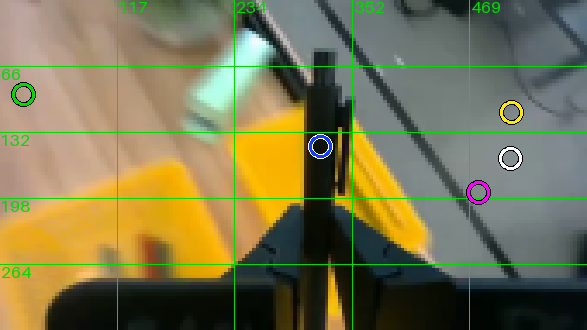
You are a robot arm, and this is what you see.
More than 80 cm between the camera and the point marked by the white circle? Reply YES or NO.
YES.
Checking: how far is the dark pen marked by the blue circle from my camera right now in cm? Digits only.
8.9
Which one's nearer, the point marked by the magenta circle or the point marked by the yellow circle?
point marked by the magenta circle
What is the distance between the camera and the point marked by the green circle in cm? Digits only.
24.8
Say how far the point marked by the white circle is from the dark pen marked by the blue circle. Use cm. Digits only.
197.7
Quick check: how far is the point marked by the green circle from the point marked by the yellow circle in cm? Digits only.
221.7
